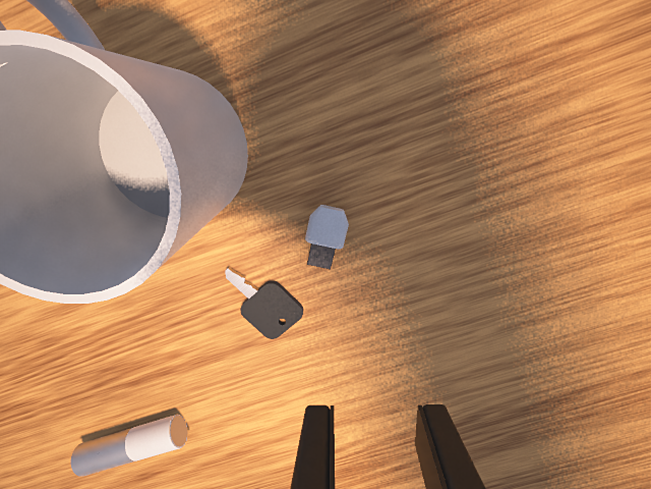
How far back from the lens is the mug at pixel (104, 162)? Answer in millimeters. 175mm
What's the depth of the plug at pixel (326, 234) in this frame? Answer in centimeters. 18.0cm
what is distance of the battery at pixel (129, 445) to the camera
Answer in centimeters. 21.5cm
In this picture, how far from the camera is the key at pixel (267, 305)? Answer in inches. 7.8in
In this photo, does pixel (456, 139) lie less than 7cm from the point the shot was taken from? No
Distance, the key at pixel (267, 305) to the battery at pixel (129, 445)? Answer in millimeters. 116mm
